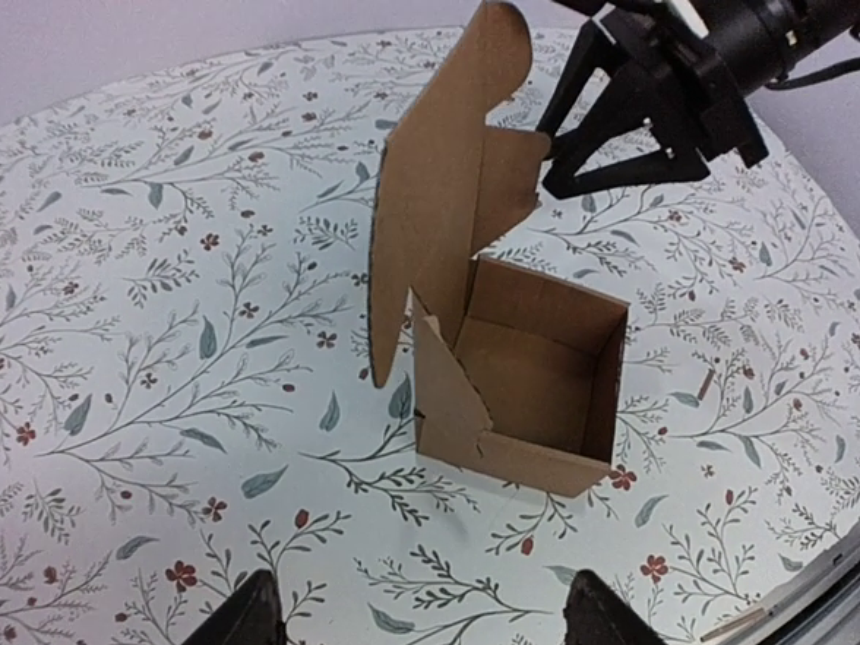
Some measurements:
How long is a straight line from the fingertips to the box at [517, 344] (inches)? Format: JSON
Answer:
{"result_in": 10.0}
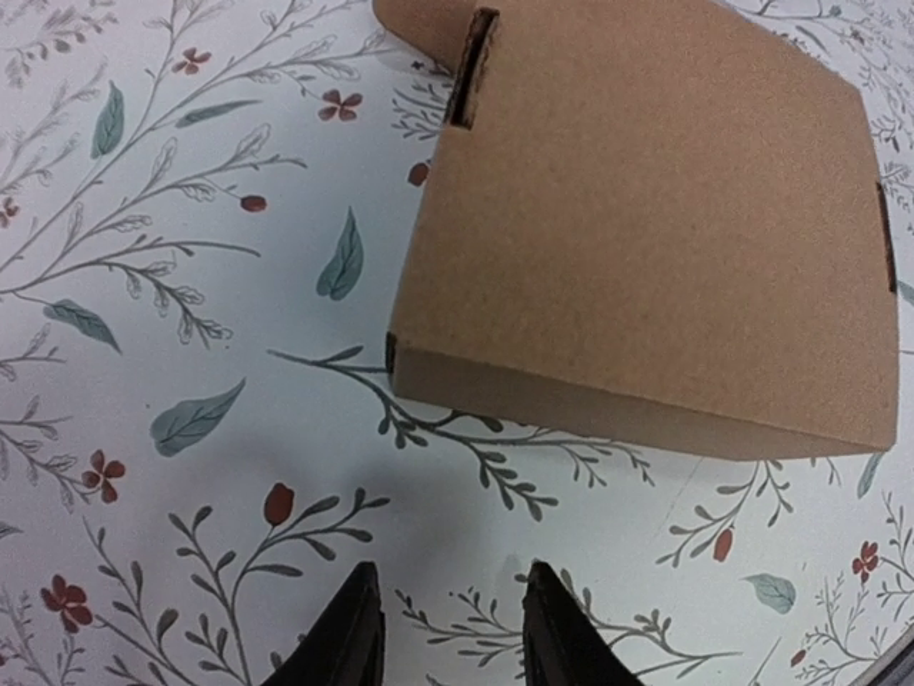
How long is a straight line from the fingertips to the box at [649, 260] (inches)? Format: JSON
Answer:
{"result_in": 2.9}
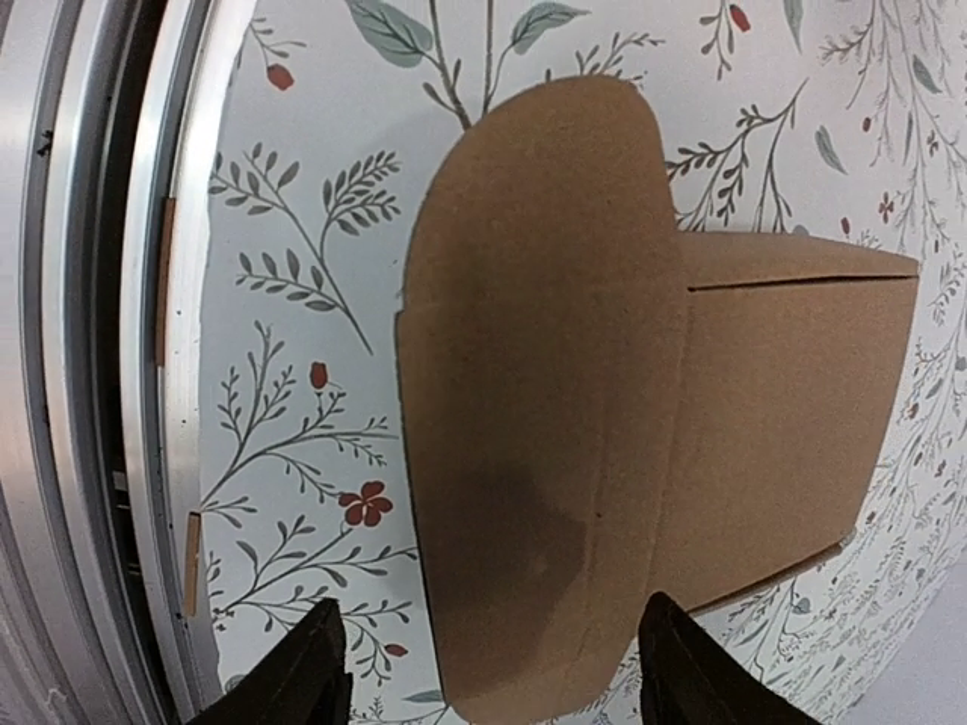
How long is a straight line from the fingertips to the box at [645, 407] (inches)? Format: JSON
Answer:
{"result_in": 2.1}
